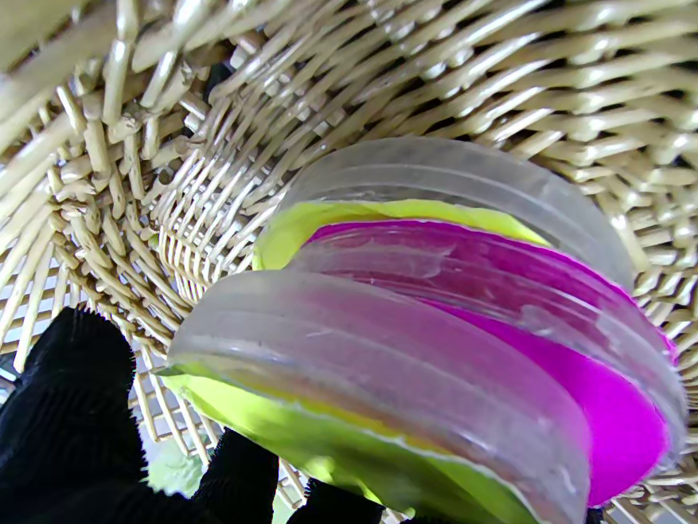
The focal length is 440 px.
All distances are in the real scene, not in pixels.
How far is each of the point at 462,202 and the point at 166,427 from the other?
0.669 ft

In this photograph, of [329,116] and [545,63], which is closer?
[545,63]

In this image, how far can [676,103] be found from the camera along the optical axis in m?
0.083

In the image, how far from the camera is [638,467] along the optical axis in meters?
0.089

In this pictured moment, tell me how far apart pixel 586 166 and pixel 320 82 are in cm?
6.0

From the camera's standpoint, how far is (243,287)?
68mm

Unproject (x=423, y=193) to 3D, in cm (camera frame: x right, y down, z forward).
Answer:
(1.5, -1.4, 9.2)

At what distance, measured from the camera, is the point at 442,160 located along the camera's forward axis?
0.315 feet

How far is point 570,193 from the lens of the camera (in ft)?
0.324

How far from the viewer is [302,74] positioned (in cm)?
10.0

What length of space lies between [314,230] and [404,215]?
0.074ft

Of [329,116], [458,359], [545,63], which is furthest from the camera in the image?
[329,116]

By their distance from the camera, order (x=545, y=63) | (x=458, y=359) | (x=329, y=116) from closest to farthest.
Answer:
(x=458, y=359), (x=545, y=63), (x=329, y=116)

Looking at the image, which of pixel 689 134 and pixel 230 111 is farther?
pixel 230 111

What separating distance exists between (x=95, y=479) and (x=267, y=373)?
0.093ft

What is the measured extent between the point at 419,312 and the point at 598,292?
3.1 cm

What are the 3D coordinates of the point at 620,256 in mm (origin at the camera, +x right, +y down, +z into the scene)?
(61, -1, 105)

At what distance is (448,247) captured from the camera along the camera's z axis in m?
0.072

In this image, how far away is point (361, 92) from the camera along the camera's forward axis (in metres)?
0.100

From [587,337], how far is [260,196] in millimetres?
95

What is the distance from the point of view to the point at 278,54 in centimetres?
9.7

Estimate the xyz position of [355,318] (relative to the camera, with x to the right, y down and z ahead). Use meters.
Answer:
(0.001, 0.008, 0.061)
